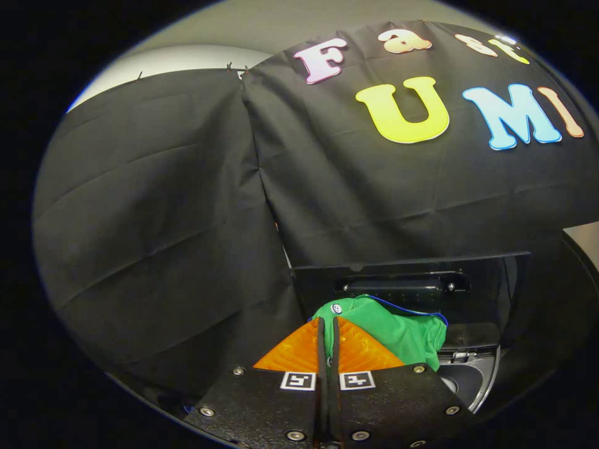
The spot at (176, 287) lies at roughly 55.5 centimetres from the camera.
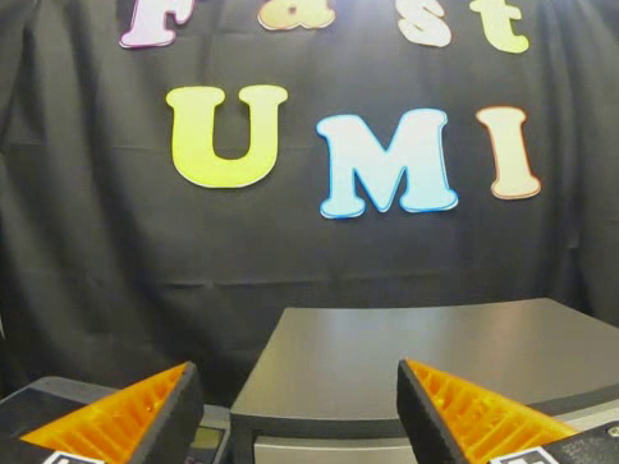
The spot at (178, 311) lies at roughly 99.4 centimetres from the camera.
